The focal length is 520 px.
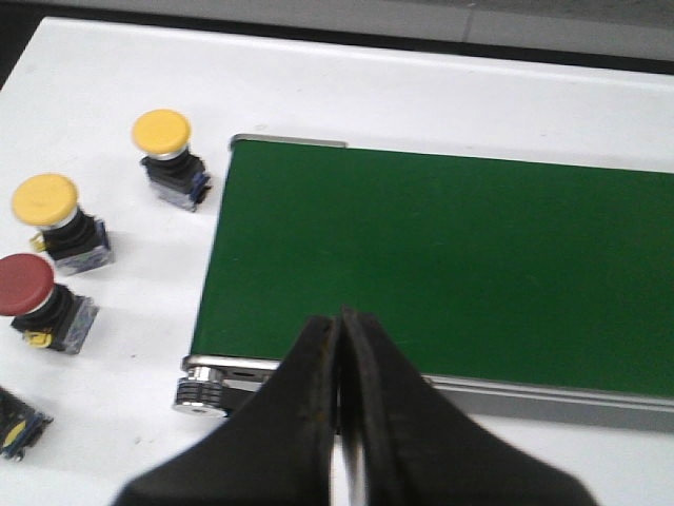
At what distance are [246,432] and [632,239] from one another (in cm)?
31.9

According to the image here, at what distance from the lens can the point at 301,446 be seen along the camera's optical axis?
66 millimetres

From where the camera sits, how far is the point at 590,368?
0.28m

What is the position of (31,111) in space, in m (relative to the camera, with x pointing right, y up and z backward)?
(-0.263, 0.101, -0.447)

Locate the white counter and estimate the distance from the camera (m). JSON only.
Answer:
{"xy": [117, 85], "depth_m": 0.466}

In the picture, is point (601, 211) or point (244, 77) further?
point (244, 77)

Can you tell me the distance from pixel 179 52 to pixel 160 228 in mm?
194

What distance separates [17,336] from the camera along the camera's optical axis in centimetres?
34.5

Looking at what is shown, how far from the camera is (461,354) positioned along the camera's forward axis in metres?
0.28

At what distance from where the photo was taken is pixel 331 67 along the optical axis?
487mm

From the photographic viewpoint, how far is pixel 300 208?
1.065ft

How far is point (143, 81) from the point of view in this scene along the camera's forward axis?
0.47 meters

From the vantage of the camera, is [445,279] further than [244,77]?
No

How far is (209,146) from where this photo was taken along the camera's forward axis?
43.3cm

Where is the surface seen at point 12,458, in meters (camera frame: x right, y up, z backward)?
(-0.191, -0.134, -0.304)

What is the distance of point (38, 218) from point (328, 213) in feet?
0.56

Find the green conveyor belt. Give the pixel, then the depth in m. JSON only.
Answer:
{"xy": [442, 265], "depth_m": 0.309}

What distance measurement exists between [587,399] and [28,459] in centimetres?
32.1
